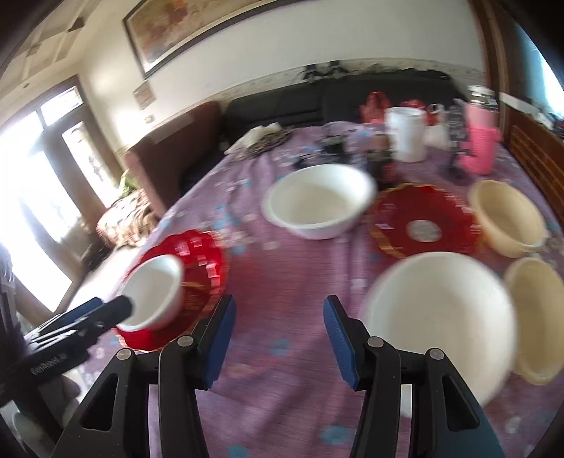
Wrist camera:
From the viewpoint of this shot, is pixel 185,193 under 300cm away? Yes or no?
yes
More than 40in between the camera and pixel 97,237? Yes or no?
yes
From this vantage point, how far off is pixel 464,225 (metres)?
0.217m
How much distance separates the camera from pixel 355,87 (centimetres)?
107.2cm
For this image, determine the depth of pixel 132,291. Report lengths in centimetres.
27.8cm
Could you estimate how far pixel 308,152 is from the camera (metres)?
0.516m
